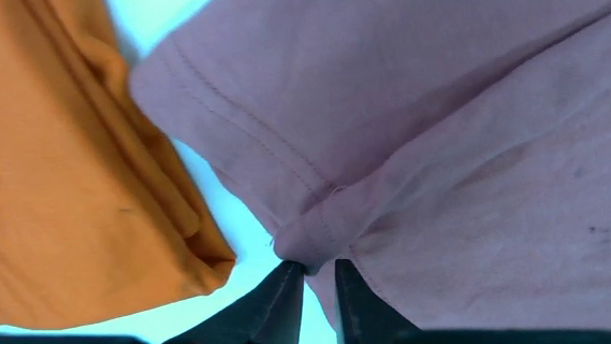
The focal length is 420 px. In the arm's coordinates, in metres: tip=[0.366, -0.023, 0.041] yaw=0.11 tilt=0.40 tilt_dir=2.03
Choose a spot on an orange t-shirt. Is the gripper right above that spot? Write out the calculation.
Orange t-shirt: pixel (107, 233)
Going straight down, the gripper lands at: (320, 262)
Offset right in the picture ≈ -0.078 m
Offset up in the picture ≈ 0.009 m
Picture right, in the arm's axes = (cos(yaw), sin(yaw)) = (cos(0.11), sin(0.11)) = (0.994, 0.110)
Picture up, in the arm's axes = (-sin(yaw), cos(yaw)) = (-0.110, 0.994)
Move = offset right × picture right + offset up × picture up = -0.078 × (0.994, 0.110) + 0.009 × (-0.110, 0.994) = (-0.079, 0.000) m
Goal = tip + move = (0.366, -0.023) + (-0.079, 0.000) = (0.287, -0.023) m
Length of the move = √((-0.079)² + 0.000²) = 0.079 m
Lined up (within 0.02 m)? 0.079 ≥ 0.02, so no
